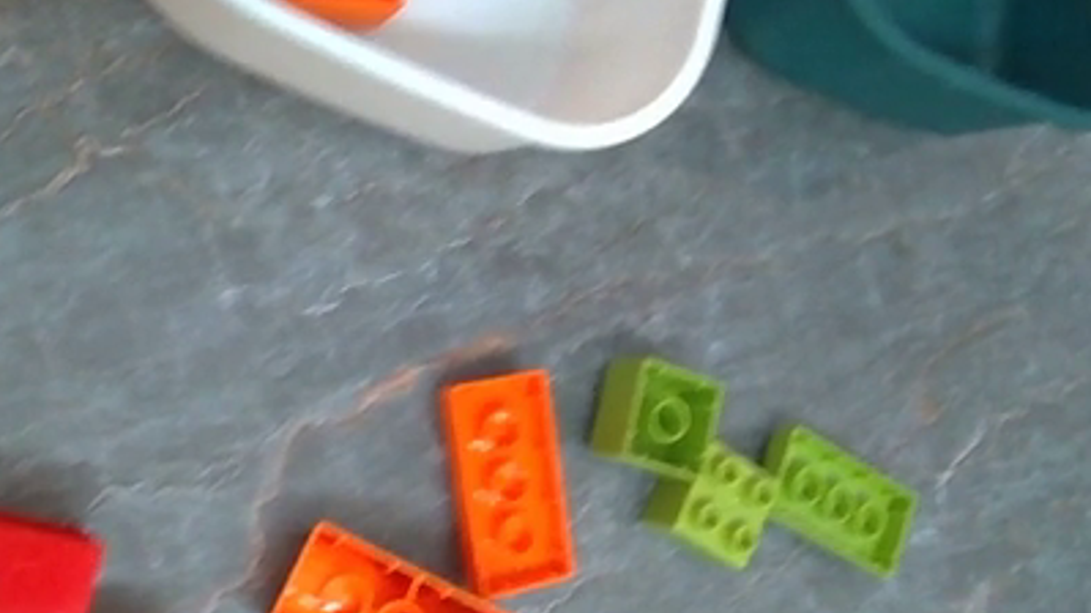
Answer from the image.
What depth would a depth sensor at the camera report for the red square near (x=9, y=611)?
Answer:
9.6 inches
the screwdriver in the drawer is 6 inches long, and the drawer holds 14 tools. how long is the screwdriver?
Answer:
the screwdriver is 6 inches long.
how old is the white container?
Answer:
can't tell from the photo
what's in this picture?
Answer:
some orange, green and red toy bricks are scattered on a grey surface, with parts of a white container and a dark teal one at the top.
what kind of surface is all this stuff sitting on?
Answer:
it's a grey, stone-look surface with light and brownish veins.
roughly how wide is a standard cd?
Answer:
about 12 cm across
